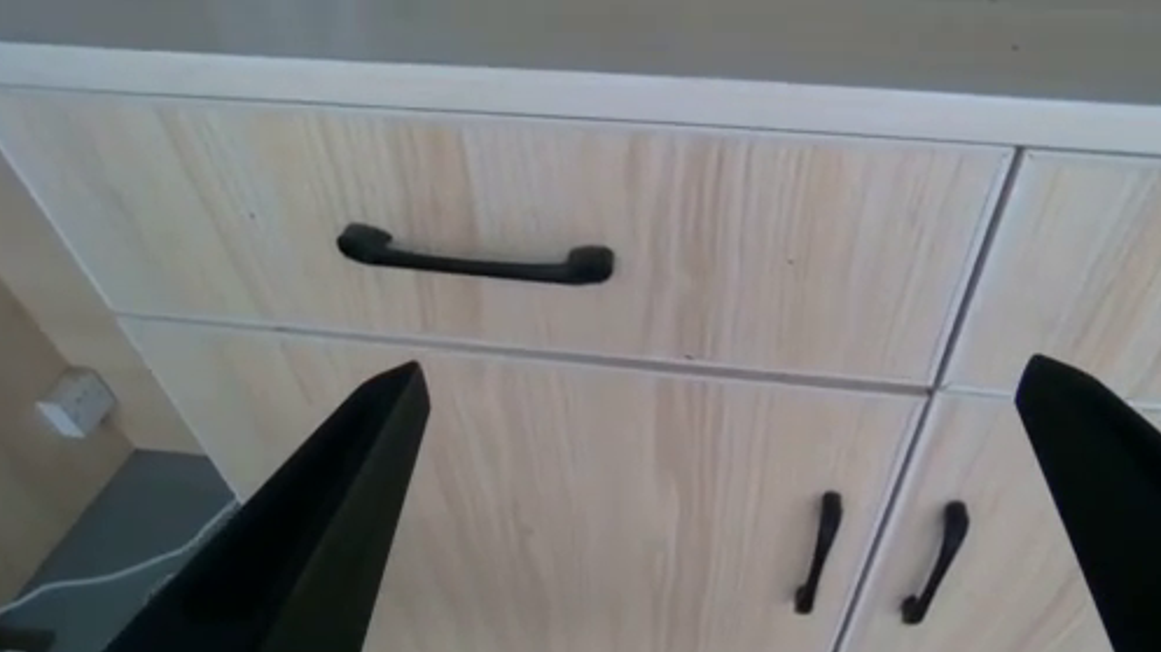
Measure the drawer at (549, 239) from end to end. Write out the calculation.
Real span ≈ 45.8 cm
Endpoints: (50, 210), (971, 264)
Span in pixels = sqrt((971 - 50)^2 + (264 - 210)^2) = 923 px
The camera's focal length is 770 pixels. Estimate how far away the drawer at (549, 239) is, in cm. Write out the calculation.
Distance = focal length * real span / span in pixels = 770 * 45.8 / 923 = 38.2 cm
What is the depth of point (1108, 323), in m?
0.390
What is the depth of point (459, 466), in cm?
54.2
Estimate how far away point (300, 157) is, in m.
0.344
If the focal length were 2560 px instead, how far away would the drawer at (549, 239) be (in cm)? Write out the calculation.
Distance = focal length * real span / span in pixels = 2560 * 45.8 / 923 = 127.0 cm
